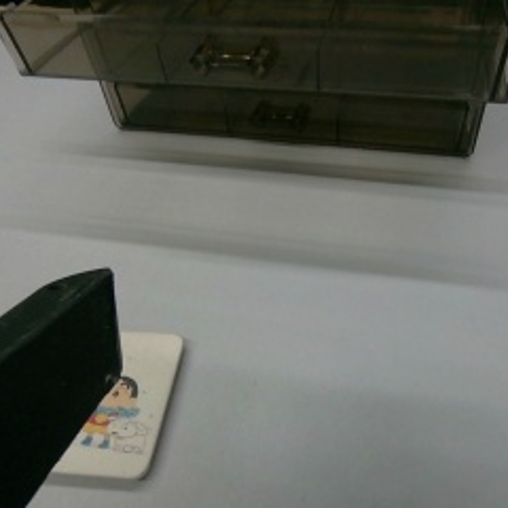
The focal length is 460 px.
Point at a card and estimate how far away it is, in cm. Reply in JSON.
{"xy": [130, 407], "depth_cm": 17.5}
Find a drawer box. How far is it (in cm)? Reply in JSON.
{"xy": [276, 73], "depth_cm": 19.7}
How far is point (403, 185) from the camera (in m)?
0.261
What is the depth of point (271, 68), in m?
0.196
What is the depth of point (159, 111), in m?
0.297
